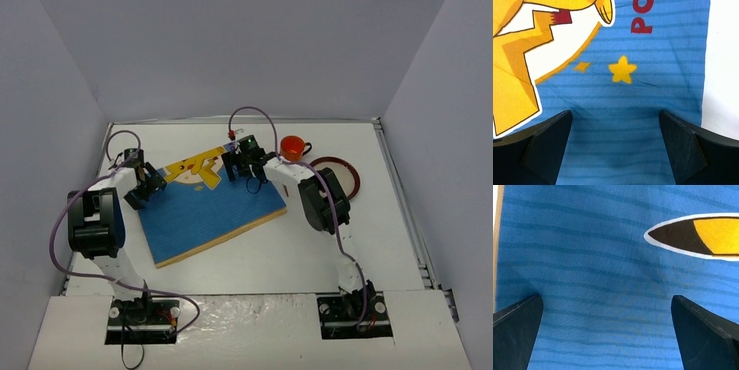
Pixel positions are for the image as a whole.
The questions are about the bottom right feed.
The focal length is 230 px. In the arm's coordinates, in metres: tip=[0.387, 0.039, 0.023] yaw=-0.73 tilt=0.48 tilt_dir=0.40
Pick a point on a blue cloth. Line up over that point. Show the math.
Blue cloth: pixel (605, 322)
Where the gripper would land: (605, 296)
Gap right in the image ≈ 0.000 m
Gap up in the image ≈ -0.021 m
Image right, in the arm's axes = (cos(yaw), sin(yaw)) = (cos(-0.73), sin(-0.73)) = (0.745, -0.667)
Image up, in the arm's axes = (-sin(yaw), cos(yaw)) = (0.667, 0.745)
Move = gap right × image right + gap up × image up = 0.000 × (0.745, -0.667) + (-0.021) × (0.667, 0.745) = (-0.014, -0.016) m
Target = tip + move = (0.387, 0.039) + (-0.014, -0.016) = (0.373, 0.023) m
Distance to move = √((-0.014)² + (-0.016)²) = 0.021 m
Lined up to begin with (within 0.02 m)? 0.021 ≥ 0.02, so no
